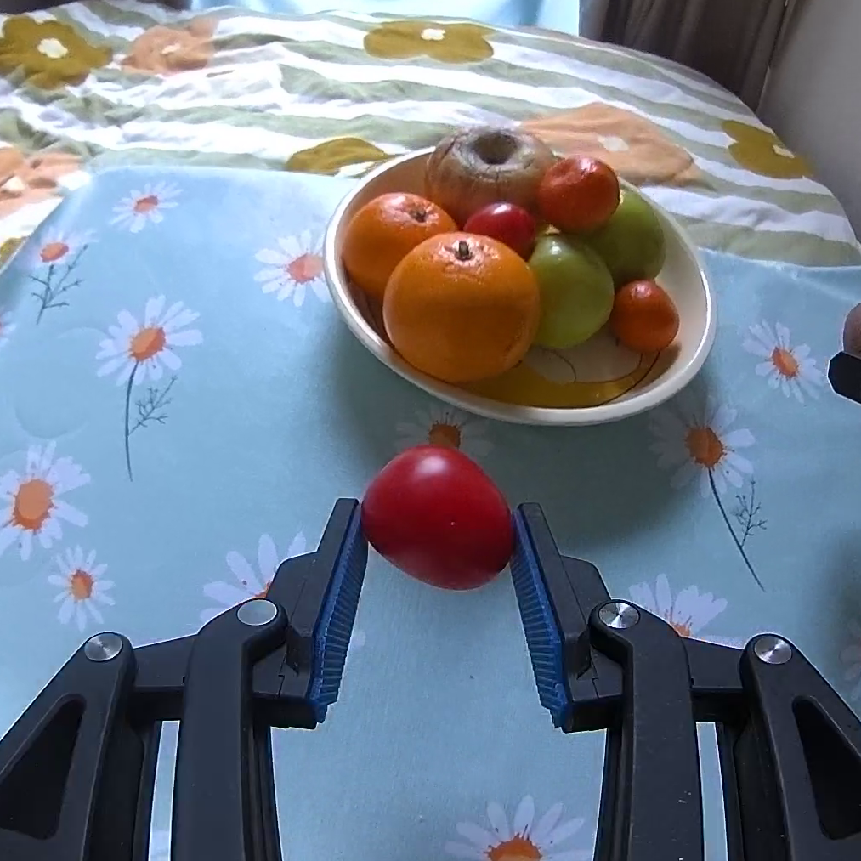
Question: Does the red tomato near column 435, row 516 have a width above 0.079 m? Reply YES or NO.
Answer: NO

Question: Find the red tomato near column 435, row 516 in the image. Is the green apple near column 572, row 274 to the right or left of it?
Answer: right

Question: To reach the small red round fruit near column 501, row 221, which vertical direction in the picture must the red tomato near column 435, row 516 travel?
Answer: up

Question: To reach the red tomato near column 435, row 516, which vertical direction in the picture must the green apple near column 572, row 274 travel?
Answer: down

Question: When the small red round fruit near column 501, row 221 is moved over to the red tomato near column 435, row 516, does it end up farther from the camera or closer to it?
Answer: closer

